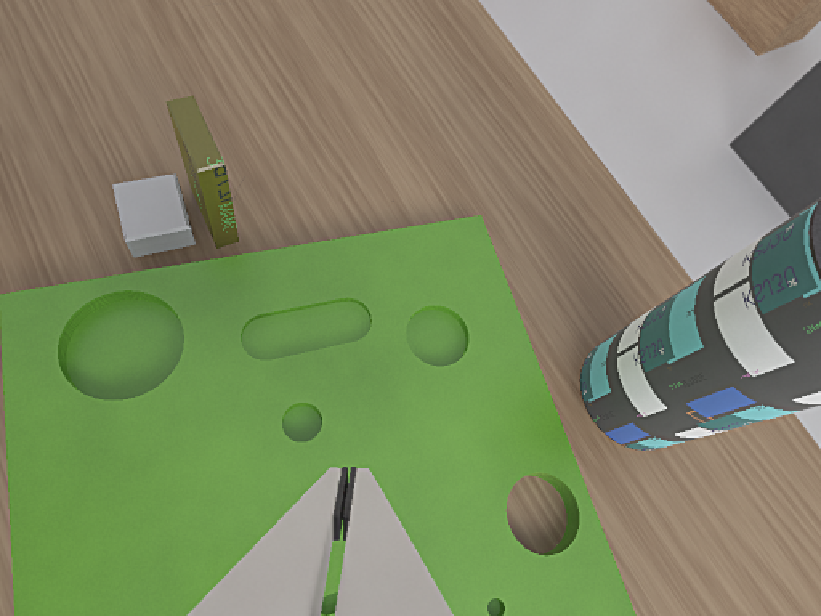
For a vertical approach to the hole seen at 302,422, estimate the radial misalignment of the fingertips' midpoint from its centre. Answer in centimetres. 3.0 cm
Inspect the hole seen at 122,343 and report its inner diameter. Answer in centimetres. 4.5 cm
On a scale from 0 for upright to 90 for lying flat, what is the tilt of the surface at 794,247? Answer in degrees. 0°
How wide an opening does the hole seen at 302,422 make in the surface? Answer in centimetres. 1.5 cm
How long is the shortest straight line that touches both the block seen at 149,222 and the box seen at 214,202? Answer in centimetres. 0.4 cm
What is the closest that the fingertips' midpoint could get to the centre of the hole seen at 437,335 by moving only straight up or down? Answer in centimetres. 7.7 cm
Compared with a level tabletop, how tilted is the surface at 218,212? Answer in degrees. 90°
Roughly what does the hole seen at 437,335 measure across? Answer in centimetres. 2.8 cm
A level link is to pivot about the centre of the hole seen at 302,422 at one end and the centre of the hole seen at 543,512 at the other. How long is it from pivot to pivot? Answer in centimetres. 10.2 cm
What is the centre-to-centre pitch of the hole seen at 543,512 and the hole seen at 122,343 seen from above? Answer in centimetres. 17.7 cm
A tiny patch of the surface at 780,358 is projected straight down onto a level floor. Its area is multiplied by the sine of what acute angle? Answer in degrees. 0°
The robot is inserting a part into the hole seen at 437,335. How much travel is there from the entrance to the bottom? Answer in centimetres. 0.5 cm
